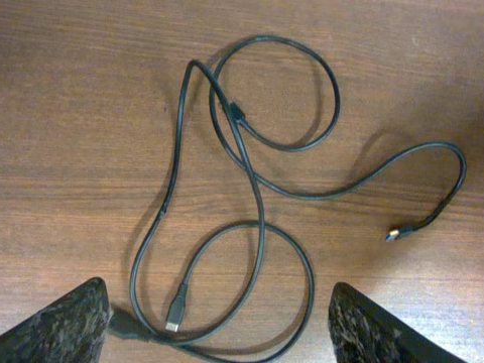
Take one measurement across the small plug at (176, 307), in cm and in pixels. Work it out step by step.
Physical size ~ 4.7 cm
Endpoints: (171, 331), (183, 283)
Apparent size = sqrt((183 - 171)**2 + (331 - 283)**2) = 49 px
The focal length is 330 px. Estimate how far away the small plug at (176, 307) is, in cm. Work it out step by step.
Distance from the camera = focal length * physical size / apparent size = 330 * 4.7 / 49 = 31.7 cm
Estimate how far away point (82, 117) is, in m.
0.348
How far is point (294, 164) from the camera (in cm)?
36.9
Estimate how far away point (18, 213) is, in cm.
32.5
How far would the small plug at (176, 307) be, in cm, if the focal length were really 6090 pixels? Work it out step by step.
Distance from the camera = focal length * physical size / apparent size = 6090 * 4.7 / 49 = 584.1 cm
